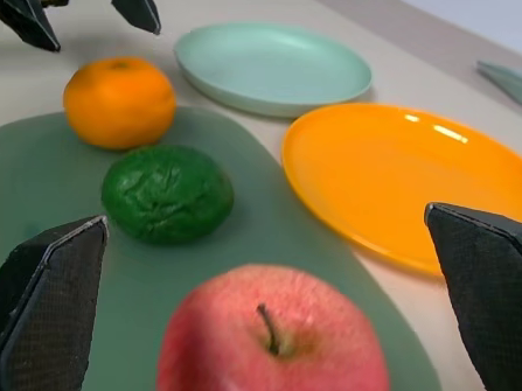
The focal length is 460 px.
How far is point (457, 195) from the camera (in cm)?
33.3
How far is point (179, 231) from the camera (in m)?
0.252
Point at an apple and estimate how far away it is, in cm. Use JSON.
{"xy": [273, 374], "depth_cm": 13.0}
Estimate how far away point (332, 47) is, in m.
0.513
